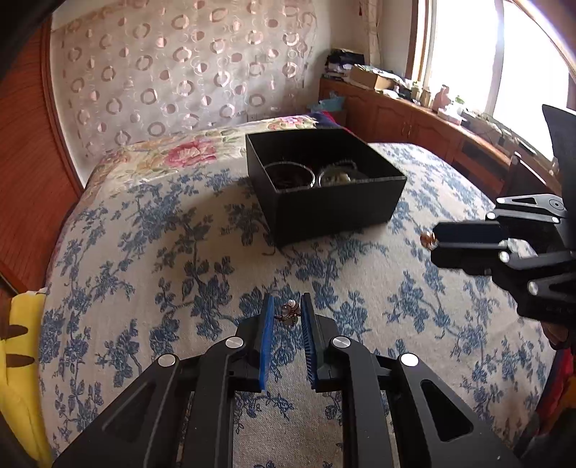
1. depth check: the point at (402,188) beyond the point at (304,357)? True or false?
true
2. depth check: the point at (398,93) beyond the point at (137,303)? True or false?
true
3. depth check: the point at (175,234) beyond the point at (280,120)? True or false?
false
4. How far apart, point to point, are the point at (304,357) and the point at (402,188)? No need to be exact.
17cm
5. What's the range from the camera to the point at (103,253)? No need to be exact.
18cm
